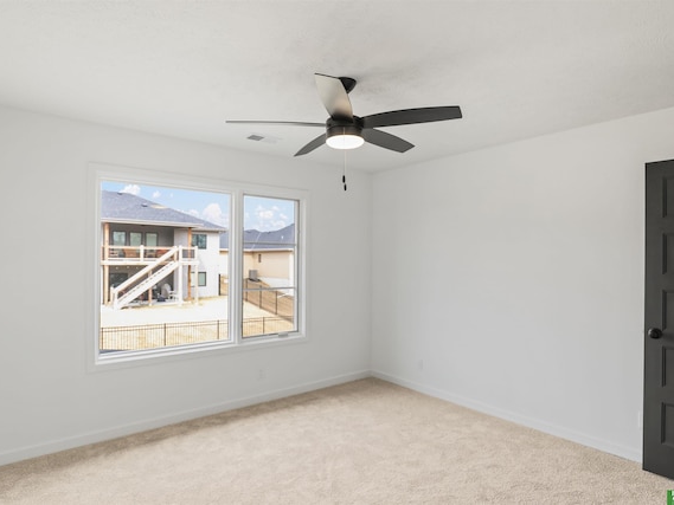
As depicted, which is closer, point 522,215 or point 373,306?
point 522,215

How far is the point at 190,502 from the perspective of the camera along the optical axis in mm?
2731

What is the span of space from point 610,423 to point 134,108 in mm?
4343

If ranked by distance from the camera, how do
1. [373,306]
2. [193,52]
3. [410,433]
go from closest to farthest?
[193,52]
[410,433]
[373,306]

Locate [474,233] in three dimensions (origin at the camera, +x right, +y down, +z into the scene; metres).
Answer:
(1.38, -0.19, 4.44)

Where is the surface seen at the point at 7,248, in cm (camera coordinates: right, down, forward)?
(-238, -3, 325)

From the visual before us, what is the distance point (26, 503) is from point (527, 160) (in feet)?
14.7

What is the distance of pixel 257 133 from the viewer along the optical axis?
12.7 feet

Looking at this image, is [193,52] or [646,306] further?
[646,306]

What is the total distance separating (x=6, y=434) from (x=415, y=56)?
3772mm

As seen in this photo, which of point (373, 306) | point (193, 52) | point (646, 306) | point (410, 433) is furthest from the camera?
point (373, 306)

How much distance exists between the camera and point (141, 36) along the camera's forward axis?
87.8 inches

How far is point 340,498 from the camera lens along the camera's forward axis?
277 centimetres

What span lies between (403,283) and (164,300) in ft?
8.52

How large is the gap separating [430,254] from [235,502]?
3090 millimetres

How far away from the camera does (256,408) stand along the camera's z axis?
4374mm

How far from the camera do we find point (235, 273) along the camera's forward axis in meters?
4.52

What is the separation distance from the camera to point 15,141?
130 inches

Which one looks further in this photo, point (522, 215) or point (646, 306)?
point (522, 215)

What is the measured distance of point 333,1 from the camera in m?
1.90

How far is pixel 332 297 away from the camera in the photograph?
5.20m

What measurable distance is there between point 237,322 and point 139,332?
0.91 m

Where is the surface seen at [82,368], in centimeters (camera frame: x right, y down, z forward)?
(-203, 92, 357)
